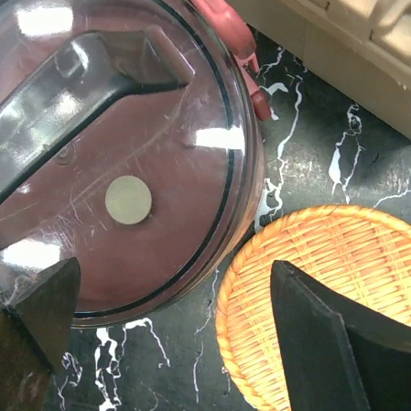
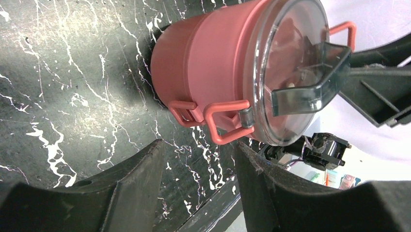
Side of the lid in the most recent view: right.
